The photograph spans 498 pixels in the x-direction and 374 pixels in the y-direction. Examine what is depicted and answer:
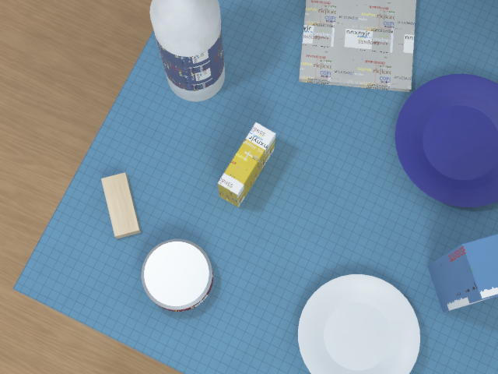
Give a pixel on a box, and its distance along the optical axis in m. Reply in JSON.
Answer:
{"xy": [247, 164], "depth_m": 0.952}

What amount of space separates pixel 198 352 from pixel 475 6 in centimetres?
57.9

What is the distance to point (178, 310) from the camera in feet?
3.164

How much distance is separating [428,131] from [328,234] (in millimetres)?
186

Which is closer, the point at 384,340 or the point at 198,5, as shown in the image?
the point at 198,5

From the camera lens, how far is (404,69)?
1.047m

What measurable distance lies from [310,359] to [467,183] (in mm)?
296

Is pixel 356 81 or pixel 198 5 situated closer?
pixel 198 5

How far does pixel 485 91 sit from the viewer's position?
103.6 cm

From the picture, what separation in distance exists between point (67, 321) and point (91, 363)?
10.0cm

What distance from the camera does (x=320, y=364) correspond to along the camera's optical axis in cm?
95.8

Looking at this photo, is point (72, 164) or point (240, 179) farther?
point (72, 164)

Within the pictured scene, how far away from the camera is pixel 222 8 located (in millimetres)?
1078

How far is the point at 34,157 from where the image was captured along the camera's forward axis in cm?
174.7

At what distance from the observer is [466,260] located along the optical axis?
2.739ft

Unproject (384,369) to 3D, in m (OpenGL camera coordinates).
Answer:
(0.160, -0.217, -0.961)

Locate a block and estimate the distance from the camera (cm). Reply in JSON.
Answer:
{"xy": [120, 206], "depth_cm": 99.9}

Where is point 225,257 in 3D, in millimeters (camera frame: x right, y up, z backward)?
(-29, -87, -1001)

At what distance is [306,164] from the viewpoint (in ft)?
3.375
